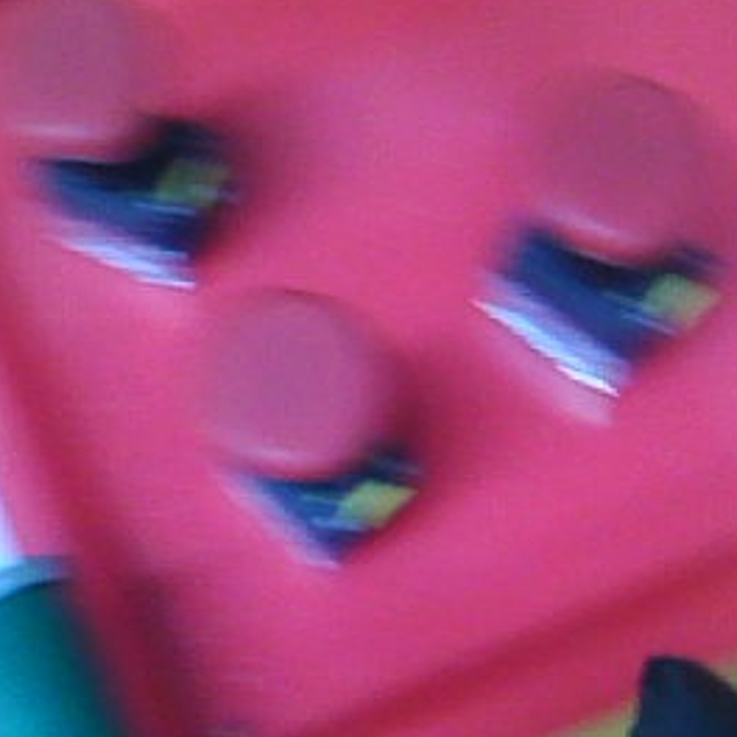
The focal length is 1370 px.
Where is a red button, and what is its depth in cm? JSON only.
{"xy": [305, 389], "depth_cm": 26.1}
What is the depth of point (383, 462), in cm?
28.8
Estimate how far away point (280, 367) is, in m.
0.263
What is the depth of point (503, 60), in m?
0.365
